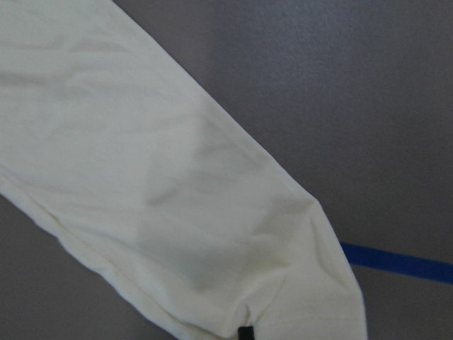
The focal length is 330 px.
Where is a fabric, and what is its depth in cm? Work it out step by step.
Pixel: (123, 159)
Edges: (87, 266), (231, 119)
Size in pixels = sqrt((231 - 87)^2 + (266 - 119)^2) = 206 px
Real size: about 11.2 cm
Depth = focal length * real size / size in pixels = 330 * 11.2 / 206 = 17.9 cm
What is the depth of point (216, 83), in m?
0.179
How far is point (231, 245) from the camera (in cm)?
17.3
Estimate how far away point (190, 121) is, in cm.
17.8
